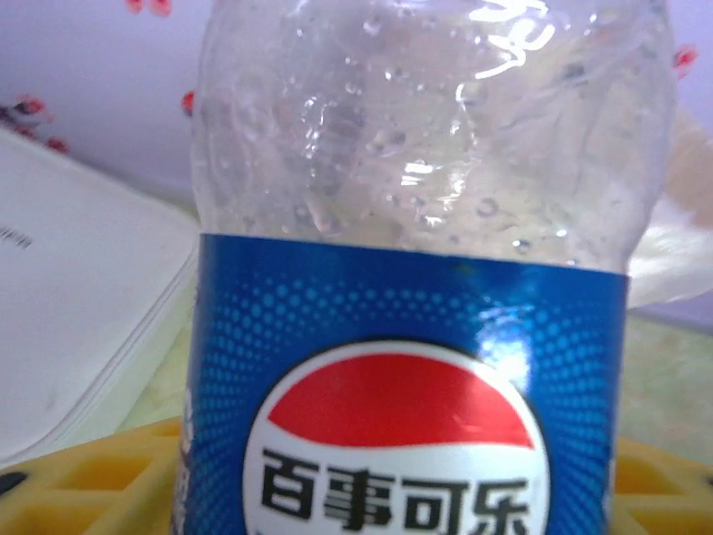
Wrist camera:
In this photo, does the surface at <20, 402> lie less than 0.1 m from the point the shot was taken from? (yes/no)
No
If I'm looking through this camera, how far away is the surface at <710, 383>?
0.645 m
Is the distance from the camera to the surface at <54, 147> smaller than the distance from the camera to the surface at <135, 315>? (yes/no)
No
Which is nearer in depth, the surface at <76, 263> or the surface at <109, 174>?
The surface at <76, 263>
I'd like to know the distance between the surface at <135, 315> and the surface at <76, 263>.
0.058 m
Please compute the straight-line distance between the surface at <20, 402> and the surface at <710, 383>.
0.826 m
